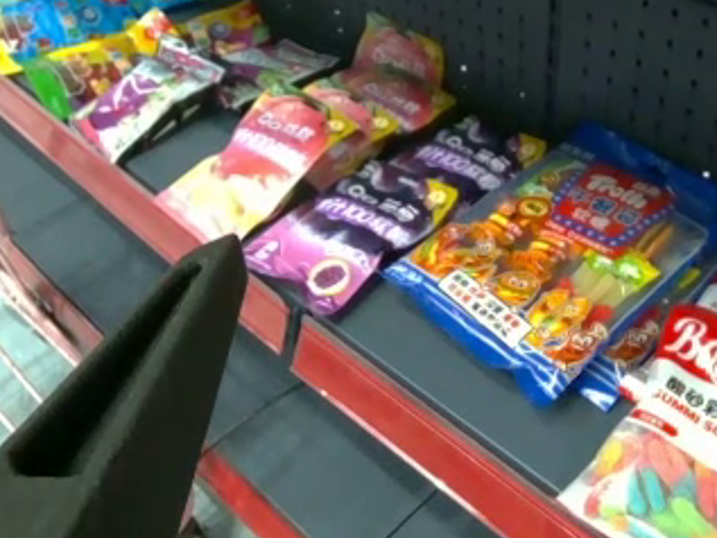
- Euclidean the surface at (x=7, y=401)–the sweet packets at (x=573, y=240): 1.004 meters
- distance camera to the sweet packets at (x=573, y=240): 0.522 meters
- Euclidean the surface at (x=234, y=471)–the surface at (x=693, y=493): 0.657 meters
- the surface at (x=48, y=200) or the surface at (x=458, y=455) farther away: The surface at (x=48, y=200)
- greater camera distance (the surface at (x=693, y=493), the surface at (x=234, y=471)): The surface at (x=234, y=471)
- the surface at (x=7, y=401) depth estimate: 1.228 meters
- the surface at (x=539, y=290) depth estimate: 0.491 meters
